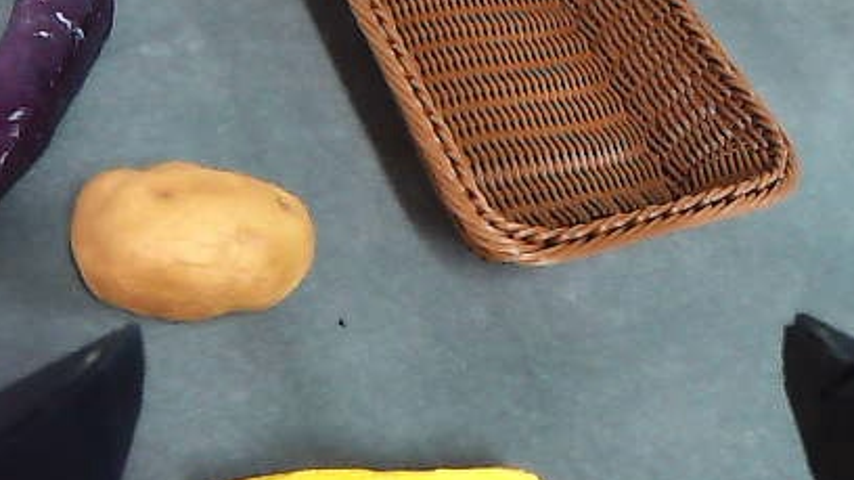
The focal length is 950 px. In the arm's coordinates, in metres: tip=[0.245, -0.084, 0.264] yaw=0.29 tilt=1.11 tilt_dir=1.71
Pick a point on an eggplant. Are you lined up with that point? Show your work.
Eggplant: at (9, 110)
Where the gripper would land if it went straight down: below the image
Error right in the image: about -0.130 m
Error up in the image: about 0.203 m
Image right, in the arm's axes = (cos(yaw), sin(yaw)) = (cos(0.29), sin(0.29)) = (0.958, 0.286)
Image up, in the arm's axes = (-sin(yaw), cos(yaw)) = (-0.286, 0.958)
Move = error right * image right + error up * image up = -0.130 * (0.958, 0.286) + 0.203 * (-0.286, 0.958) = (-0.183, 0.157) m
Goal = tip + move = (0.245, -0.084) + (-0.183, 0.157) = (0.062, 0.073) m
Length of the move = sqrt((-0.183)^2 + 0.157^2) = 0.241 m
Lined up (within 0.02 m)? 0.241 >= 0.02, so no
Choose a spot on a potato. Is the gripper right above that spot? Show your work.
Potato: at (193, 244)
Where the gripper would land if it went straight down: below the image
Error right in the image: about -0.049 m
Error up in the image: about 0.145 m
Image right, in the arm's axes = (cos(yaw), sin(yaw)) = (cos(0.29), sin(0.29)) = (0.958, 0.286)
Image up, in the arm's axes = (-sin(yaw), cos(yaw)) = (-0.286, 0.958)
Move = error right * image right + error up * image up = -0.049 * (0.958, 0.286) + 0.145 * (-0.286, 0.958) = (-0.088, 0.125) m
Goal = tip + move = (0.245, -0.084) + (-0.088, 0.125) = (0.157, 0.041) m
Length of the move = sqrt((-0.088)^2 + 0.125^2) = 0.153 m
Lined up (within 0.02 m)? 0.153 >= 0.02, so no
